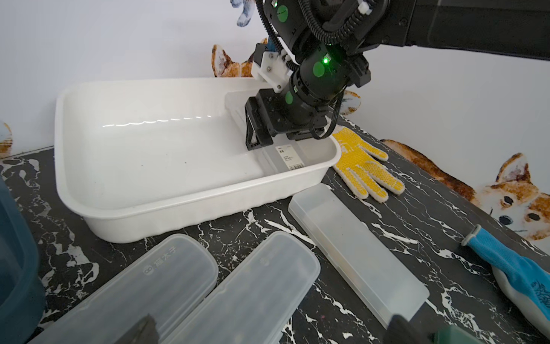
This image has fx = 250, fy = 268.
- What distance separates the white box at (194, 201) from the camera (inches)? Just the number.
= 10.2
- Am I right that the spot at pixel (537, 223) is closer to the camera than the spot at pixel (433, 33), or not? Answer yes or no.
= no
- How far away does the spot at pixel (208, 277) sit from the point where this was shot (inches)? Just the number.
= 10.3
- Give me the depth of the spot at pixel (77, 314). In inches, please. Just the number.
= 8.4
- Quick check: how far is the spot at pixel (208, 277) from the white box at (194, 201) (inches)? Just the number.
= 3.0
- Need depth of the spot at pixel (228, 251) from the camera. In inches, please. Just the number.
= 12.1
